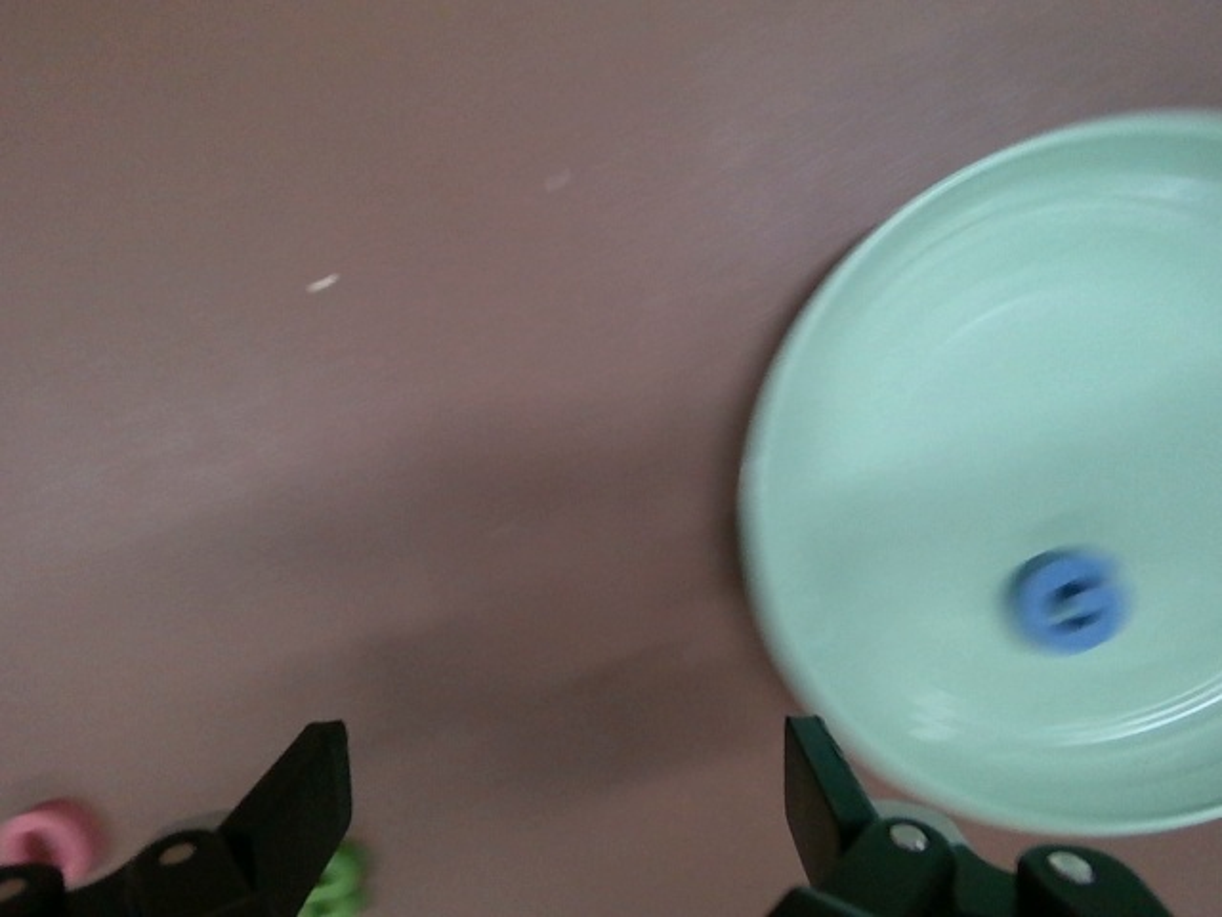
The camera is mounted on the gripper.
Q1. To tow the blue letter further from the centre of the photo, which side of it should the rope be tied to, right or left?
A1. right

Q2. If the wrist turned the camera away from the blue letter, would it be turning left or right?
A2. left

Q3. A vertical line starts at the photo's centre and slides sideways. To reach a side edge without ever crossing the green plate seen at x=898, y=440, which way should it slide, left or right?
A3. left

